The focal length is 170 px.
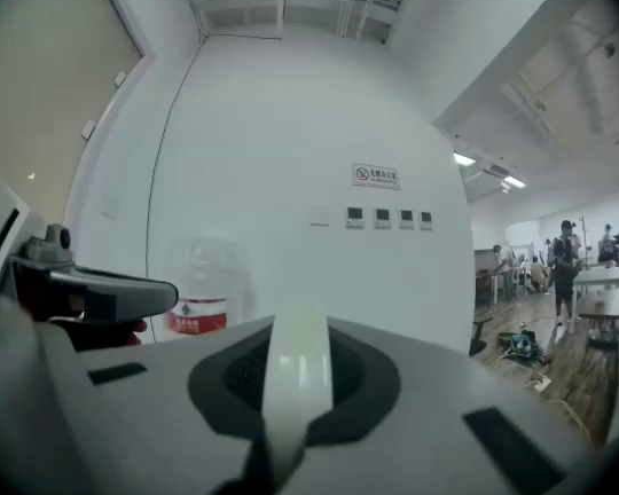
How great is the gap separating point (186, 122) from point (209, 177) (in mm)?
413

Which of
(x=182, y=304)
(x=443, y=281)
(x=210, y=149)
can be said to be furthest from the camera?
(x=443, y=281)

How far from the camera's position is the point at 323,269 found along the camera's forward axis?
694 mm

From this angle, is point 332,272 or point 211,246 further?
point 332,272

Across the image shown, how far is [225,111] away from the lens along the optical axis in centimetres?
68.6

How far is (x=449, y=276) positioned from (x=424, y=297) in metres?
0.205

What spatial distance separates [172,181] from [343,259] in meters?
0.848

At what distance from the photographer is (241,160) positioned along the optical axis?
26.74 inches

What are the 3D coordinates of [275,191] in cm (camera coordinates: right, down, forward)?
(-14.1, -23.4, 69.1)

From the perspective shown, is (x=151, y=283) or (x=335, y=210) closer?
(x=151, y=283)

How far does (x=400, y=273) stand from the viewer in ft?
2.436

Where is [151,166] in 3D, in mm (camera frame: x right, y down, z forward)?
(-777, -385, 600)

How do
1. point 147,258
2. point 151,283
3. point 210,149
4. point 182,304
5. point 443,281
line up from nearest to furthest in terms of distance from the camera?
1. point 151,283
2. point 182,304
3. point 147,258
4. point 210,149
5. point 443,281

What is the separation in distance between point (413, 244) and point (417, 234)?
0.200 feet

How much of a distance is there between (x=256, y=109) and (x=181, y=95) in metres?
0.538

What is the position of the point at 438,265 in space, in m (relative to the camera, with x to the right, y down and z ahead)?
(0.654, 0.101, 0.778)

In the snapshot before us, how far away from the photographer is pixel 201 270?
0.396 metres

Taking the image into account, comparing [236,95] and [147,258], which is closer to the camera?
[147,258]

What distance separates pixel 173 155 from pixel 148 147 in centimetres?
20.2

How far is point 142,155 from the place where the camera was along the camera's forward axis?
0.593m

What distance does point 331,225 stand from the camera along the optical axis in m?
0.715

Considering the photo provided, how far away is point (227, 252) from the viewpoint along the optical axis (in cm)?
44.0

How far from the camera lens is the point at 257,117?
708 mm
